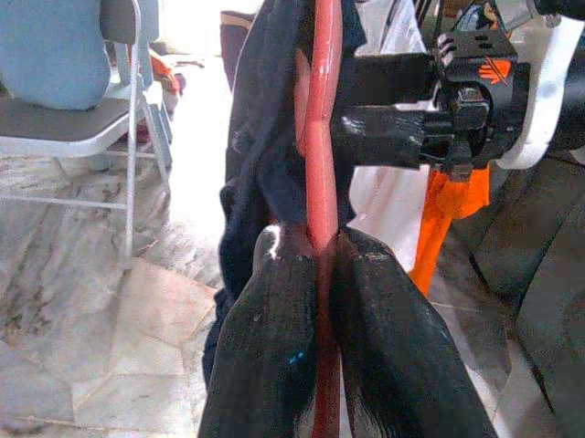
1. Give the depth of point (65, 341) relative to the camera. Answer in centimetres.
90.5 centimetres
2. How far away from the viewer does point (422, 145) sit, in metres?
0.149 metres
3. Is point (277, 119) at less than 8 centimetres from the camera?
nope
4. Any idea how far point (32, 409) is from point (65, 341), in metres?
0.153 metres
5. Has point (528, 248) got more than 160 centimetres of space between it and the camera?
nope
